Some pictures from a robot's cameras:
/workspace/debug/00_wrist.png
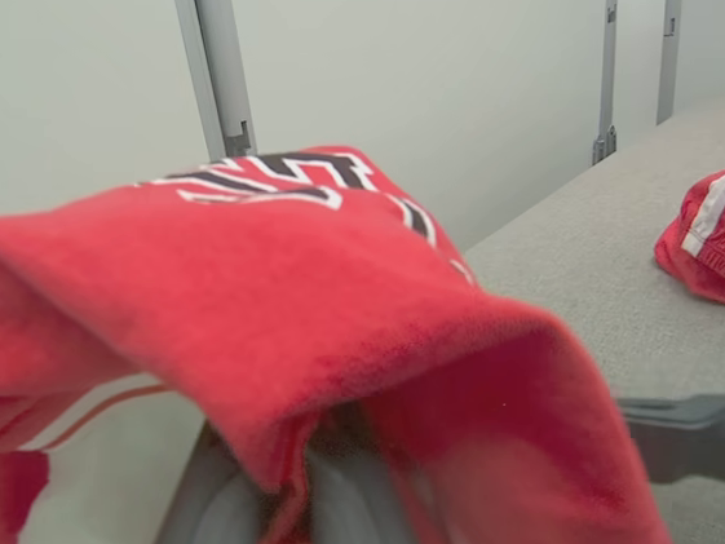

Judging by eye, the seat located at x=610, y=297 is 21.7 in from the camera.
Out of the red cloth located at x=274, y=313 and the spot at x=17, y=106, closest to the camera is the red cloth located at x=274, y=313.
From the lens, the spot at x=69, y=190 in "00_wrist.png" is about 24.2 in away.
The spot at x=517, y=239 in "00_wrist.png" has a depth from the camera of 28.0 in.
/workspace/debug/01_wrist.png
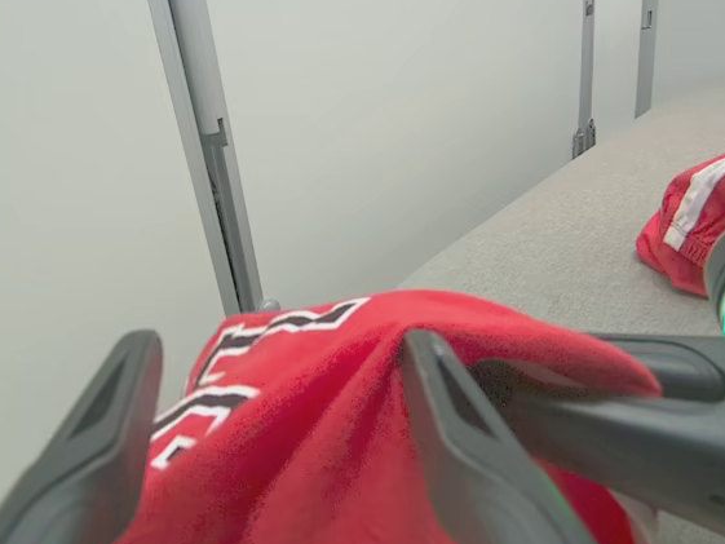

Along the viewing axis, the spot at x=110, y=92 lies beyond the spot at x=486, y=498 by 22.3 in.
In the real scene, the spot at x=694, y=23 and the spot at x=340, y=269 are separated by 38.7 in, point to point.
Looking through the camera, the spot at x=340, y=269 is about 39.1 in away.
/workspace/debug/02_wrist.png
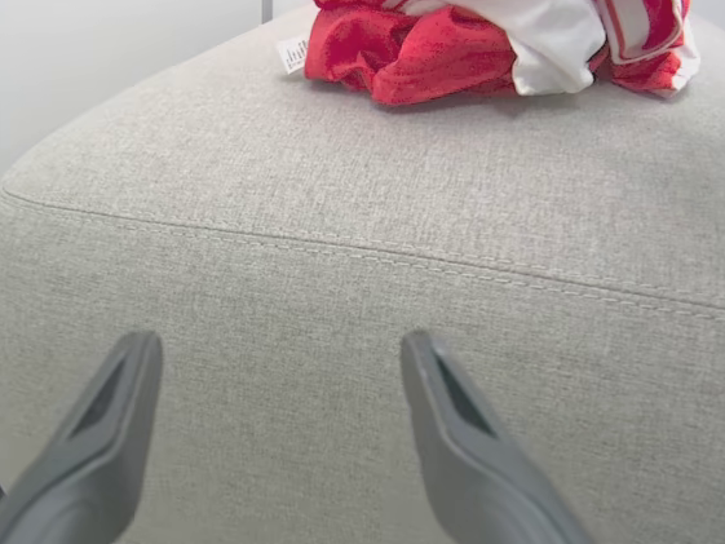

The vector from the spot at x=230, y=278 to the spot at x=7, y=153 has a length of 22.2 in.
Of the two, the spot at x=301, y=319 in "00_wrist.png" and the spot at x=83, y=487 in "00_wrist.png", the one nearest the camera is the spot at x=301, y=319 in "00_wrist.png".
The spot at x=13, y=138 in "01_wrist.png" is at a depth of 22.3 in.
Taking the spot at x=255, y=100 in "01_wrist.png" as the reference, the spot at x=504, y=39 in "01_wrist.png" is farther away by 17.6 in.
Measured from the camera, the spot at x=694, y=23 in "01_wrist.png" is 55.3 in away.
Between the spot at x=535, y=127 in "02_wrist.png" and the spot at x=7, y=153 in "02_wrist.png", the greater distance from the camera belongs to the spot at x=7, y=153 in "02_wrist.png".
